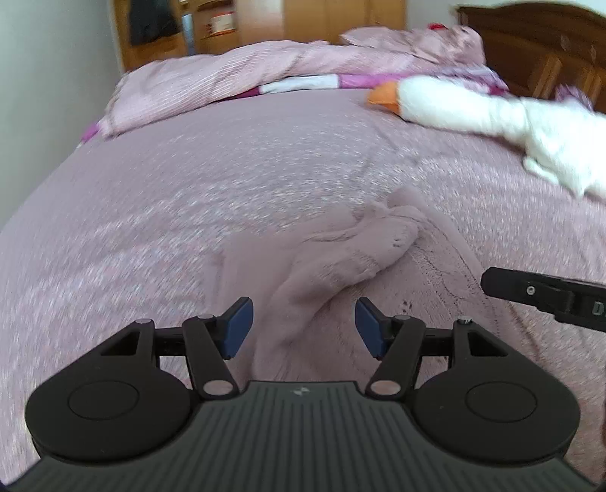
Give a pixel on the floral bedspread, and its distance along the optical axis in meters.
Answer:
(171,197), 0.407 meters

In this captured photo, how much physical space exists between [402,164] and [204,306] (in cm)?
37.3

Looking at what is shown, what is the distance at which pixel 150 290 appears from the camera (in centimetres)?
27.3

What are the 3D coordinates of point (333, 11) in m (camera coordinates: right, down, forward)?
(0.276, -2.100, 2.004)

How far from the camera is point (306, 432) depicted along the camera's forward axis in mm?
46

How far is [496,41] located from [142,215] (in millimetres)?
1932

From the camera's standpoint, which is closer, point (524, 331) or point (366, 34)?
point (524, 331)

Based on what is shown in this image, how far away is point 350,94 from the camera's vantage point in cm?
83.5

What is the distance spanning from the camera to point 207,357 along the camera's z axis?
0.233 ft

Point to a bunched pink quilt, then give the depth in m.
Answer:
(235, 83), 0.860 m

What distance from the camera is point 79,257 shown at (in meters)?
0.314

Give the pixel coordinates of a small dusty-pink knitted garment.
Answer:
(341,265)

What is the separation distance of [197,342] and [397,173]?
41.4 cm

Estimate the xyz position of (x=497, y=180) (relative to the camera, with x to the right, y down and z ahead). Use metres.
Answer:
(0.329, -0.096, 0.394)

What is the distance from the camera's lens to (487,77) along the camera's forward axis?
93.7 centimetres

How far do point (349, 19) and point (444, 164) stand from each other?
2541mm

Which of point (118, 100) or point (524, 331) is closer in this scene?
point (524, 331)

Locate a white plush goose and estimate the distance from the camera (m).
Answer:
(474, 110), 0.499 m

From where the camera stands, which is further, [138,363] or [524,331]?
[524,331]

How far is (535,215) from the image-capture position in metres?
0.324

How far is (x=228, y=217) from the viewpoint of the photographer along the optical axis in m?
0.359
